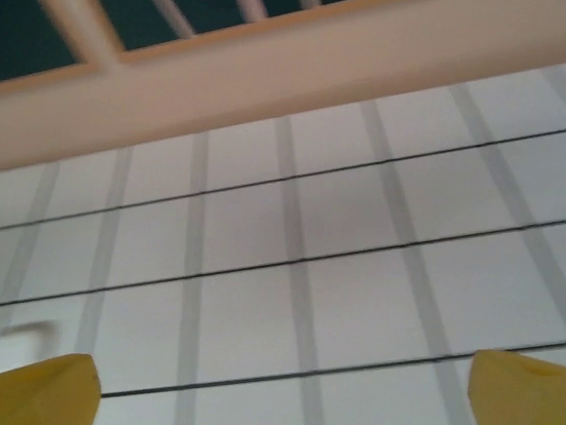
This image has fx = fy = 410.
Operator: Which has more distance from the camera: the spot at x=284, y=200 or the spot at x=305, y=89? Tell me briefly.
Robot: The spot at x=305, y=89 is further away.
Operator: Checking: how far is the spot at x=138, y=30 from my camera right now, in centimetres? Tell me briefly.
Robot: It's 40.4 cm away.
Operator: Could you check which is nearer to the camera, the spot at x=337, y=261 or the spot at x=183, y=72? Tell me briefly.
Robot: Going with the spot at x=337, y=261.
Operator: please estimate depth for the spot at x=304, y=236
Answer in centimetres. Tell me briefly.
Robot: Close to 38.3 cm.
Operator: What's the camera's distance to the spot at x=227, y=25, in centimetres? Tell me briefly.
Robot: The depth is 40.8 cm.
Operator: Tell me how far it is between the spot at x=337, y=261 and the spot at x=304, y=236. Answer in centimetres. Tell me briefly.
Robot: 4.1 cm
